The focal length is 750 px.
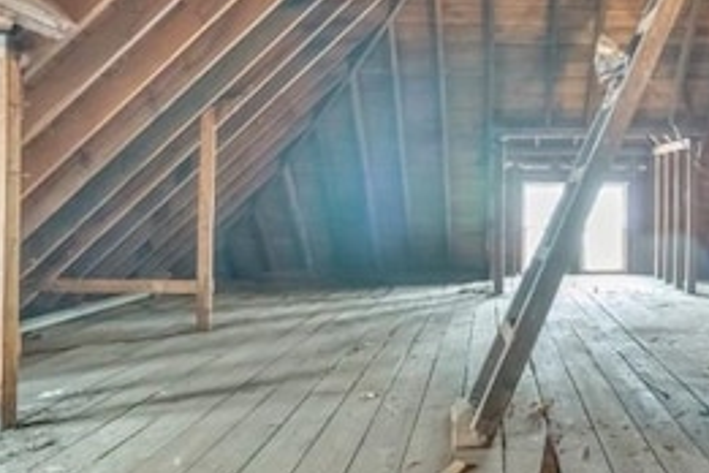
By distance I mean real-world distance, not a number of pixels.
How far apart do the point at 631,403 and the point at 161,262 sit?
560 centimetres

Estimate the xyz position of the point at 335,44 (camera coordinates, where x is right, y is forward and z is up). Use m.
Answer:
(-0.10, 6.07, 1.51)

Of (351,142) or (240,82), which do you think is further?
(351,142)

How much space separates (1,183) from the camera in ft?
10.7

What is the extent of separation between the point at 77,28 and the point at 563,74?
4.84 m

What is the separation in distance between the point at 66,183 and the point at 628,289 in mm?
5012

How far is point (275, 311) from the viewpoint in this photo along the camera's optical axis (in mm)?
6553

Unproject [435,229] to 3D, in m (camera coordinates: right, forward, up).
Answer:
(0.98, 8.64, 0.08)

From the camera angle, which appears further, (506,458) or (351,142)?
(351,142)

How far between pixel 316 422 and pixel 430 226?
565 centimetres

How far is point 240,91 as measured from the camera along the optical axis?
5427mm

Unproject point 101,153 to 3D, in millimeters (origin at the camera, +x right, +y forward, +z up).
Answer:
(-1294, 4511, 455)

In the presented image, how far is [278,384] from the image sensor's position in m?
3.86

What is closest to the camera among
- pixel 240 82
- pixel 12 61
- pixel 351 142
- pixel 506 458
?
pixel 506 458

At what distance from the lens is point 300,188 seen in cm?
854

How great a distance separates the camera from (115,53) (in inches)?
138

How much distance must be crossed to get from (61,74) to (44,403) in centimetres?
144

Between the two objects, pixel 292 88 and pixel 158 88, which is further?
pixel 292 88

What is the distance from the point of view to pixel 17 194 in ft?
10.8

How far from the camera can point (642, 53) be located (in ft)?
8.33

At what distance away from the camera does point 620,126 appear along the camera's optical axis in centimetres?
258

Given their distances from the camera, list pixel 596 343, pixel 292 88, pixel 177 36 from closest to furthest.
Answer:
pixel 177 36, pixel 596 343, pixel 292 88

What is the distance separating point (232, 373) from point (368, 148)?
4058 millimetres
